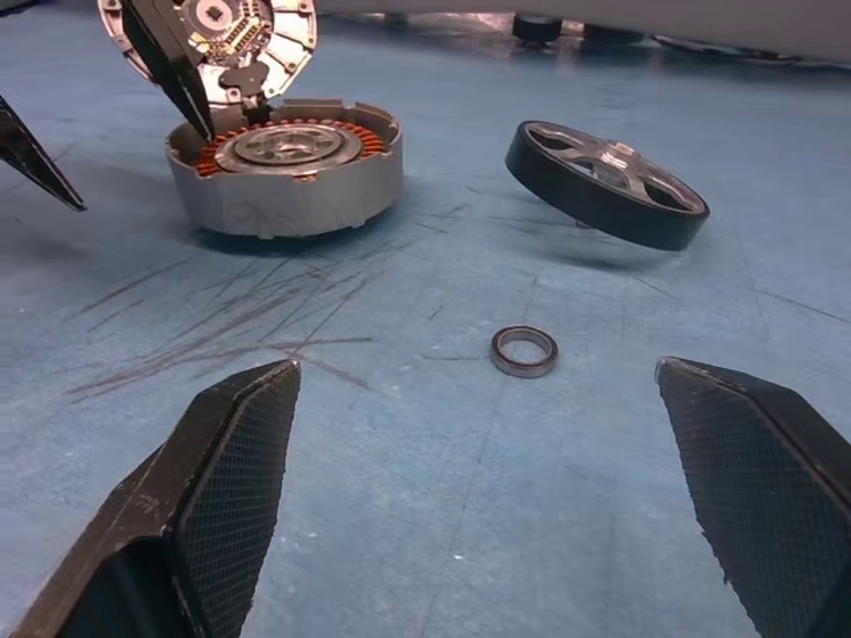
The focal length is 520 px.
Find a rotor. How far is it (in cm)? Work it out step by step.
Position in the image: (605, 188)
Edges: (513, 138), (697, 230)
Apparent size = sqrt((697 - 513)^2 + (230 - 138)^2) = 206 px
Actual size: about 8.1 cm
Distance from the camera = focal length * actual size / apparent size = 520 * 8.1 / 206 = 20.4 cm
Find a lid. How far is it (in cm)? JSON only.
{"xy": [206, 20], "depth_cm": 24.6}
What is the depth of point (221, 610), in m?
0.067
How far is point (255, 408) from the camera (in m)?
0.081
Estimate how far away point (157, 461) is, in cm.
6.7
